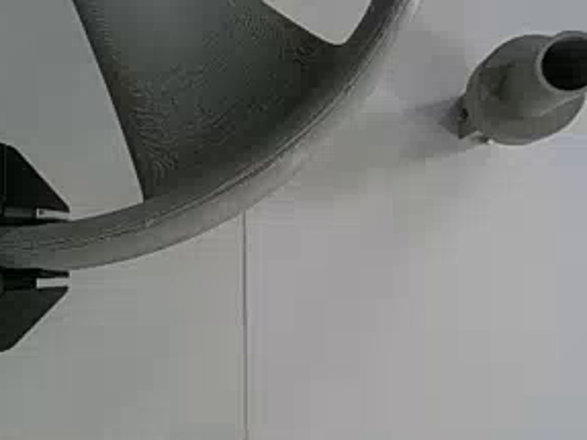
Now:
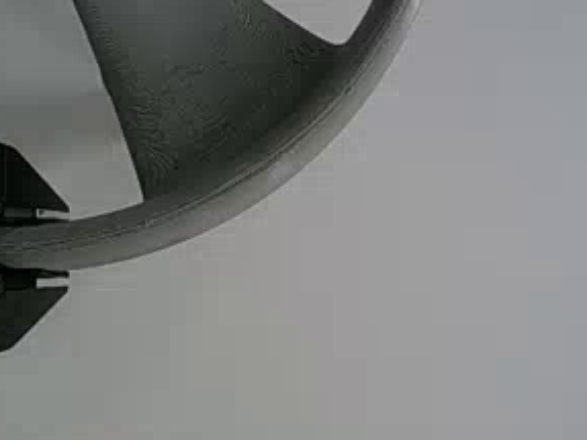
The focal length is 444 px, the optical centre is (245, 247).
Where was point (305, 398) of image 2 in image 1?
out of view
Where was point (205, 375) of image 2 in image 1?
[524, 384]
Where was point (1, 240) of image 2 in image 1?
on the gripper
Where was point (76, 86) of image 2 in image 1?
[382, 109]
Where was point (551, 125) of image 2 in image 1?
out of view
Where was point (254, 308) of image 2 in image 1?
[572, 316]
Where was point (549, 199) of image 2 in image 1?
out of view
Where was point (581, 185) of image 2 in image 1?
out of view
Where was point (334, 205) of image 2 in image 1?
out of view
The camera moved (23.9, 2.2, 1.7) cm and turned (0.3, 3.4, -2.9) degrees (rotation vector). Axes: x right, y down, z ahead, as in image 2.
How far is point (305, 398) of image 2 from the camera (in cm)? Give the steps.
Same point in image 1: out of view, so can't triangulate
Depth by eye ~ 35.9 cm
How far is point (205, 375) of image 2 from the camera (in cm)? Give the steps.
Same point in image 1: (524, 384)
Lens distortion: small
With the camera's turn undone = (524, 384) rotated by (-0.3, -3.4, 2.9) degrees = (482, 395)
Parallax in x = 482 - 205 = 277 px
Pixels from centre = 482 - 245 = 237 px
Depth = (focal length * move right - pixels from centre * move ahead) / parallax = (444 * 23.9 - 237 * 1.7) / 277 = (10611.6 - 402.9) / 277 = 10208.7 / 277 = 36.9 cm
